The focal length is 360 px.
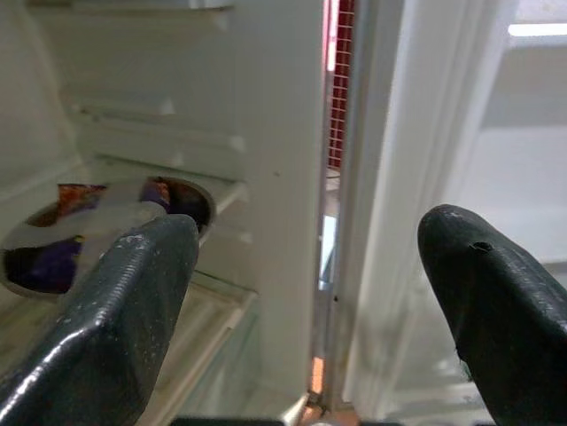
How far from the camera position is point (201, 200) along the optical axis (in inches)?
13.02

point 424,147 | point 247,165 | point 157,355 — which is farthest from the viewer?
point 247,165

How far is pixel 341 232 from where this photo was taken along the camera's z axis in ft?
1.344

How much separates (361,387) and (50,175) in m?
0.531

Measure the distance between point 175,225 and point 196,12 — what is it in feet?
1.019

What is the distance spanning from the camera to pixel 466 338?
78 mm

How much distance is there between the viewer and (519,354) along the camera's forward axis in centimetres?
6.3

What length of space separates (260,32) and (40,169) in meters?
0.335

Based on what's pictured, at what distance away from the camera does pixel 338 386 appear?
591 mm

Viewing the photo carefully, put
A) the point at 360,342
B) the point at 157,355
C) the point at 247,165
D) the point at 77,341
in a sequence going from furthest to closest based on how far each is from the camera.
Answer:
the point at 360,342, the point at 247,165, the point at 157,355, the point at 77,341

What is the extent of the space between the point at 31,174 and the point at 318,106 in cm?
36.7

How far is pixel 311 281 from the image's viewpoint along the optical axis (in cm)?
47.4

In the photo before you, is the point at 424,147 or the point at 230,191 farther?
the point at 230,191

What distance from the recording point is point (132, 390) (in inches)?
2.65

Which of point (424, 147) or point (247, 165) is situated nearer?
point (424, 147)

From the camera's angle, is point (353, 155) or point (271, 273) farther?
point (271, 273)

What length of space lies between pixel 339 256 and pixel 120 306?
385 millimetres

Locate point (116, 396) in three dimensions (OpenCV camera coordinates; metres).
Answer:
(-0.030, 0.032, 0.063)

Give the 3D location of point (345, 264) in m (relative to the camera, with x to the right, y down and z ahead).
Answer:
(0.072, 0.060, 0.433)

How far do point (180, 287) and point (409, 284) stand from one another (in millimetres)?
308

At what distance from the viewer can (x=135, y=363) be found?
6.7cm

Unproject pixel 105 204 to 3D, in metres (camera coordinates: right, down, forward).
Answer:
(-0.156, -0.009, 0.310)

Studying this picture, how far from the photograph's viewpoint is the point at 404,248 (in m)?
0.373
